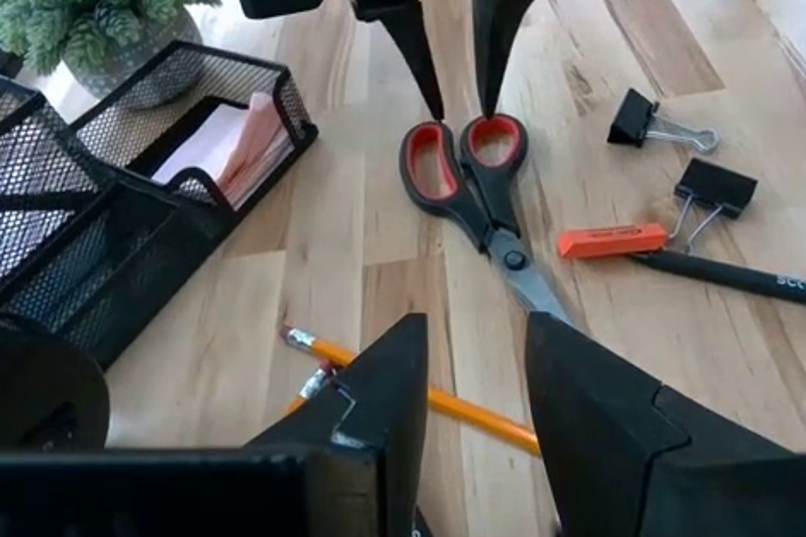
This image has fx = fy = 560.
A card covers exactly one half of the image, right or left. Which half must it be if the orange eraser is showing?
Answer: Left
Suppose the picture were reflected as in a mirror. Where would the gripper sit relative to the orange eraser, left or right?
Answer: Right
